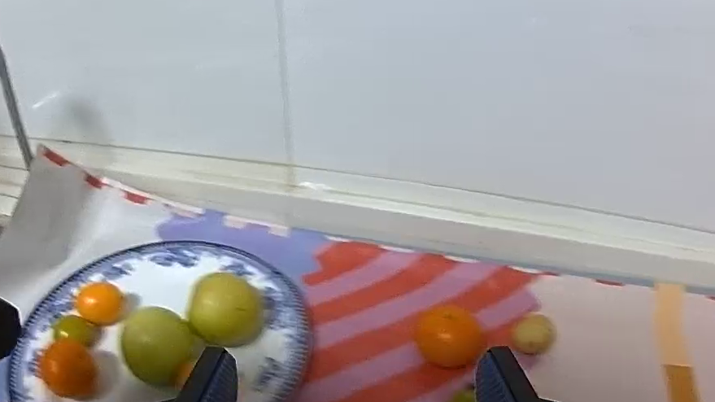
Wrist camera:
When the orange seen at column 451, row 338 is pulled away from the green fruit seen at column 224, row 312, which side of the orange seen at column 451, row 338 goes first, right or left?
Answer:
right
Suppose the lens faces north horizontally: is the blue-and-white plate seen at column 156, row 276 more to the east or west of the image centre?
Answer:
west
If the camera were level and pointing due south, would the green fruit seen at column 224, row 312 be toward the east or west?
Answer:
east
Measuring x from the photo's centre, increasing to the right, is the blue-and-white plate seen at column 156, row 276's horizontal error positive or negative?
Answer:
negative
